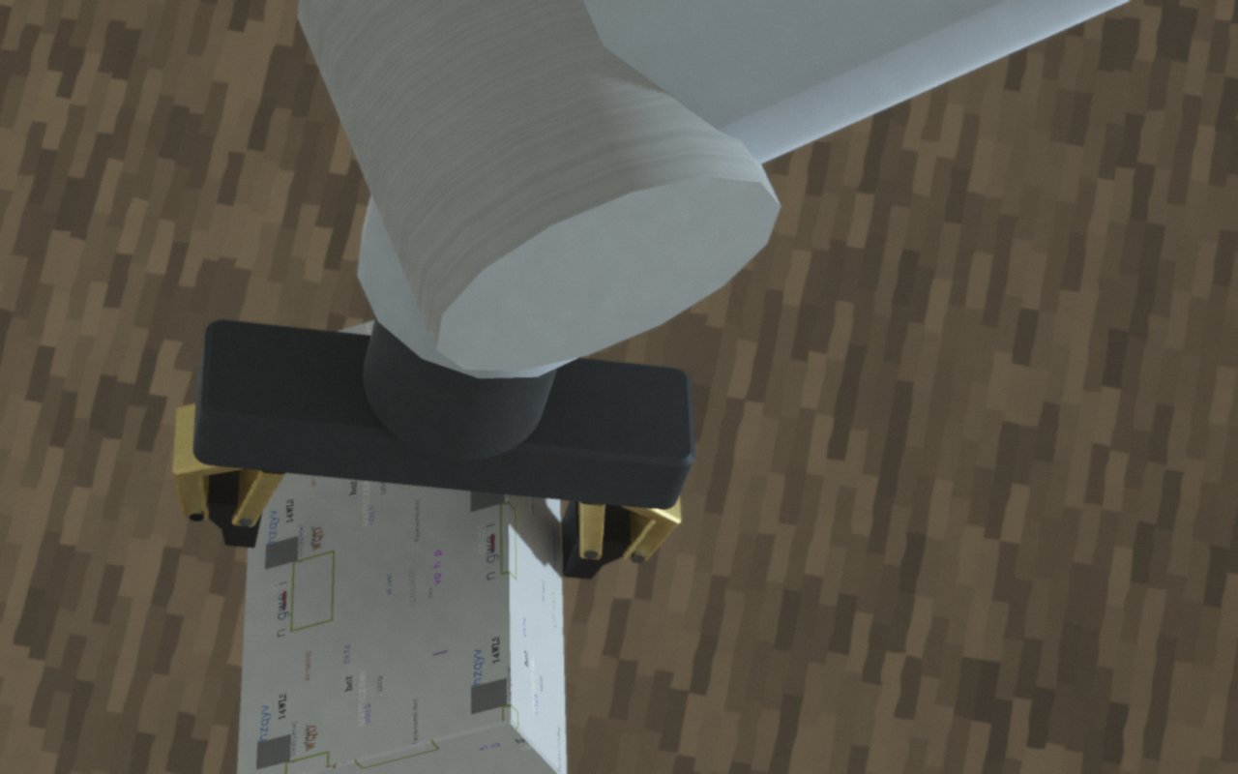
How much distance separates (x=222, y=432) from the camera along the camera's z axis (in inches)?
35.39

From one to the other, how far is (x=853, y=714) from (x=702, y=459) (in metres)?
0.225

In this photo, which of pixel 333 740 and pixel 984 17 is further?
pixel 333 740

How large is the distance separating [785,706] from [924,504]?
0.603 ft

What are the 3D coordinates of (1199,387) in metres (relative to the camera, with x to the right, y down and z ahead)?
(0.432, 0.000, 2.309)

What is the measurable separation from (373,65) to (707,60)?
0.285ft

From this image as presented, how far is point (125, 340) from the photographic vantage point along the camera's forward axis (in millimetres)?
2404

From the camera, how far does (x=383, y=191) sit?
2.624 ft

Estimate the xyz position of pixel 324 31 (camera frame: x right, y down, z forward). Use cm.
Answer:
(-7.7, -9.3, 80.8)

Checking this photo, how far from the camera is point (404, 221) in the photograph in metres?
0.788

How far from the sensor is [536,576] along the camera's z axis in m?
0.960

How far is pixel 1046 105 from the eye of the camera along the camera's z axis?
7.854 ft

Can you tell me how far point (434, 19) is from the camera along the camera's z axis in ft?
2.561

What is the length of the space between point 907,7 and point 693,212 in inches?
2.93

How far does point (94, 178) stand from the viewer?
96.49 inches

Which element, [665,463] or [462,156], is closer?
[462,156]

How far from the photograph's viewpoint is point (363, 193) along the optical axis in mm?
2425

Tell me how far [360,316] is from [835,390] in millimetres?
371

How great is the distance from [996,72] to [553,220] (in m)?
1.691

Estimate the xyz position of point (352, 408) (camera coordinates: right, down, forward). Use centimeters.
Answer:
(-7.8, 0.6, 90.5)

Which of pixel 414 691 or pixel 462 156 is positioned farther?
pixel 414 691
